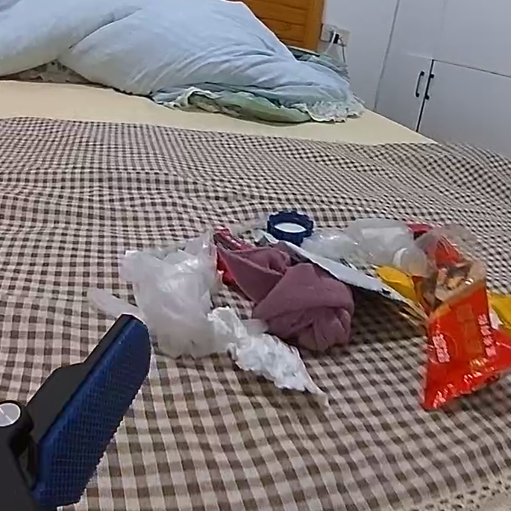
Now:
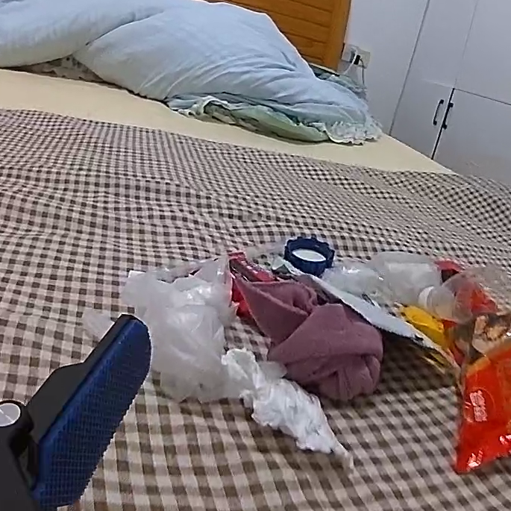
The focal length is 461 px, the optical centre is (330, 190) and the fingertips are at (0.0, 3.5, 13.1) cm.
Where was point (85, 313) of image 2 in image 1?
[89, 292]
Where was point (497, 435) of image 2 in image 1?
[461, 374]
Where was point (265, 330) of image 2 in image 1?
[249, 294]
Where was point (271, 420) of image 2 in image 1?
[253, 366]
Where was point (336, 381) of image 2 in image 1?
[312, 333]
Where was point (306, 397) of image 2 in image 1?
[285, 347]
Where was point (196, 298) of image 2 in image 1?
[185, 269]
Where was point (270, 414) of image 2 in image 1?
[251, 360]
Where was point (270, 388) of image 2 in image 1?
[250, 338]
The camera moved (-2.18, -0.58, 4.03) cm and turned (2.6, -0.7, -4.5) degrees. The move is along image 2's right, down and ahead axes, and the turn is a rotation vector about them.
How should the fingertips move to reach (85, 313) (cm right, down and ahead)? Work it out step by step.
Match in image 1: (89, 292)
Lens distortion: too large to triangulate
Depth: about 26.7 cm
Right of the camera: about -16.3 cm
Down from the camera: about 8.2 cm
From the fingertips = (right, down, depth) - fingertips = (-16.3, 8.2, 26.7) - (0.0, 3.5, 13.1) = (-16.3, 4.7, 13.6) cm
Would the fingertips close on that exact spot? no
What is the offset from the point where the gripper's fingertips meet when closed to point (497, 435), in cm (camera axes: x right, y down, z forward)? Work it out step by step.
Match in image 1: (461, 374)
Lens distortion: too large to triangulate
Depth: about 24.4 cm
Right of the camera: about 10.4 cm
Down from the camera: about 15.3 cm
From the fingertips = (right, down, depth) - fingertips = (10.4, 15.3, 24.4) - (0.0, 3.5, 13.1) = (10.4, 11.8, 11.3) cm
Would the fingertips close on that exact spot? no
